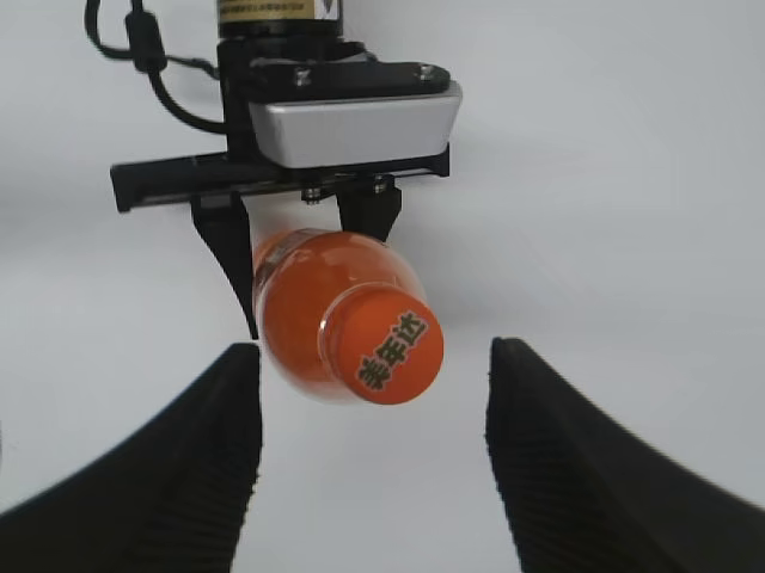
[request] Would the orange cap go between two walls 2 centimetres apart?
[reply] No.
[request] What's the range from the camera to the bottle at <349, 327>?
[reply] Approximately 15.0 centimetres.
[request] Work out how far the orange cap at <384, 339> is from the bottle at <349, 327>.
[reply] Approximately 0.9 centimetres.
